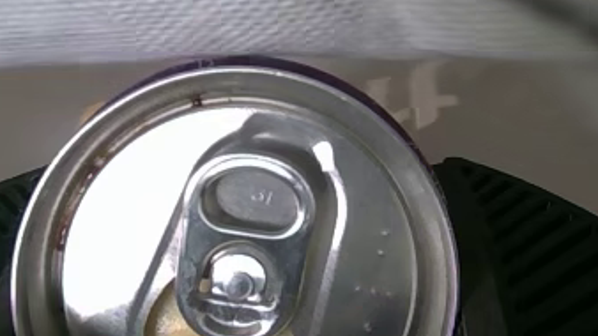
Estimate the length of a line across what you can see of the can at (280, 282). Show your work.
Real size ≈ 5.3 cm
Opposite edges: (13, 282), (457, 282)
Size in the image = 457 - 13 = 444 px
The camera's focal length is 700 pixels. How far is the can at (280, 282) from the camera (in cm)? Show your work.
Distance = focal length · real size / size in the image = 700 · 5.3 / 444 = 8.4 cm
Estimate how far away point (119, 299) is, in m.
0.084
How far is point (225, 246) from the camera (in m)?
0.082
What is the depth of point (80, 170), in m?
0.085
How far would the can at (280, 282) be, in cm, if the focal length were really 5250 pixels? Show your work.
Distance = focal length · real size / size in the image = 5250 · 5.3 / 444 = 62.7 cm
